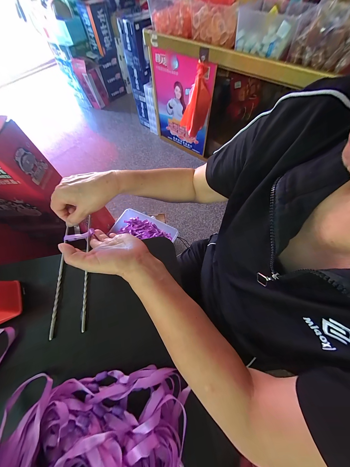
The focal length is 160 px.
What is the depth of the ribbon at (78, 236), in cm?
32.1
